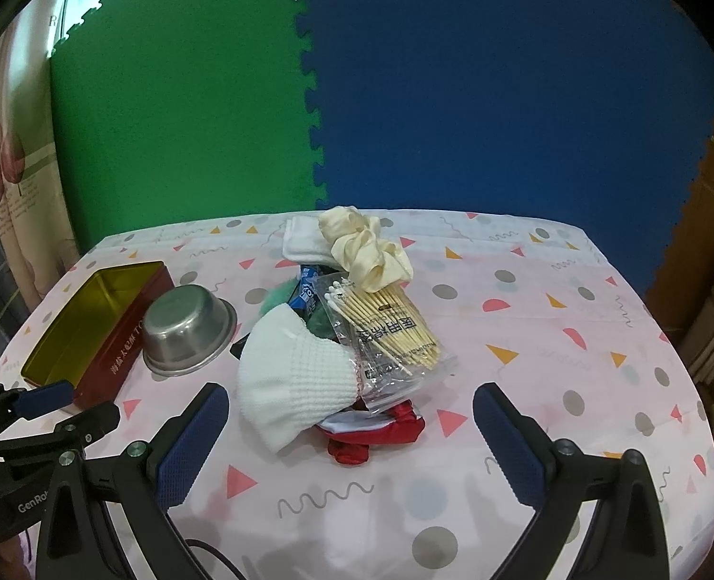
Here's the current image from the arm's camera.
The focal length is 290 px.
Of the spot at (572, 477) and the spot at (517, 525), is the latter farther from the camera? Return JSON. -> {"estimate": true}
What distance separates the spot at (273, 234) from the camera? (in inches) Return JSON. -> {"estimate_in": 19.1}
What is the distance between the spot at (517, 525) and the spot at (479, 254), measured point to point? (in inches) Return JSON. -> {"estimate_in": 14.5}
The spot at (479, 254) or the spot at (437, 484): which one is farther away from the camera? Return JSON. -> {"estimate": "spot at (479, 254)"}
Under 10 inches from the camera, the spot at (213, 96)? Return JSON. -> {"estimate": false}
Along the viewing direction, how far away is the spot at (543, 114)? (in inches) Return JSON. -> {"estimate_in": 15.6}
